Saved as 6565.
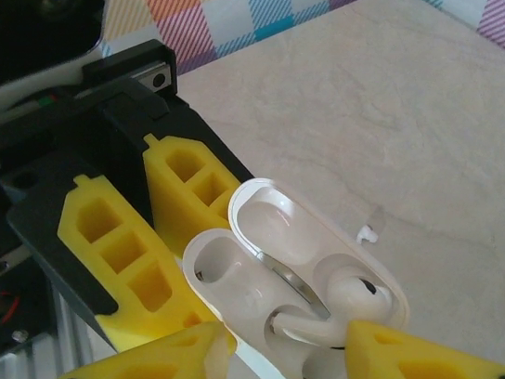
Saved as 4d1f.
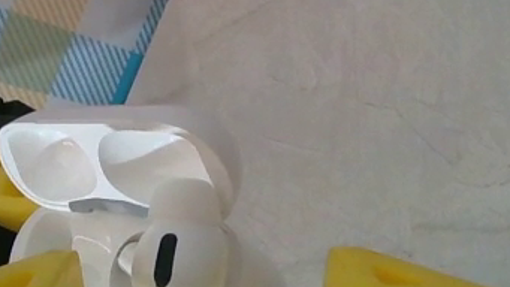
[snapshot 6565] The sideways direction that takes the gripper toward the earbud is right.
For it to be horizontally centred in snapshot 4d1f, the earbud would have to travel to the right.
